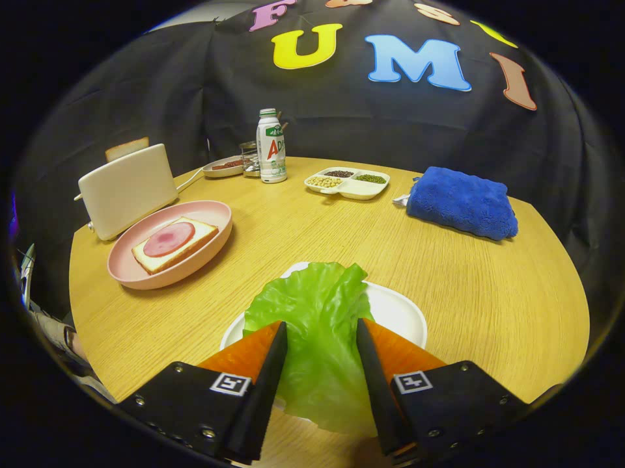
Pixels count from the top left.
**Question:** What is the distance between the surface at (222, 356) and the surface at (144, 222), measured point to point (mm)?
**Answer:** About 337 millimetres.

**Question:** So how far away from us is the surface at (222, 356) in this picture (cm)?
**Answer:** About 8.5 centimetres.

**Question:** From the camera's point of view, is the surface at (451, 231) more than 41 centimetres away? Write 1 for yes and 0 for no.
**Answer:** 0

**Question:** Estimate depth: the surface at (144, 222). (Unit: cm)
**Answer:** About 29.0 centimetres.

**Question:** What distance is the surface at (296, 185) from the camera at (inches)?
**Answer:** About 17.6 inches.

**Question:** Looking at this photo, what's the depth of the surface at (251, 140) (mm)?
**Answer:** About 788 millimetres.

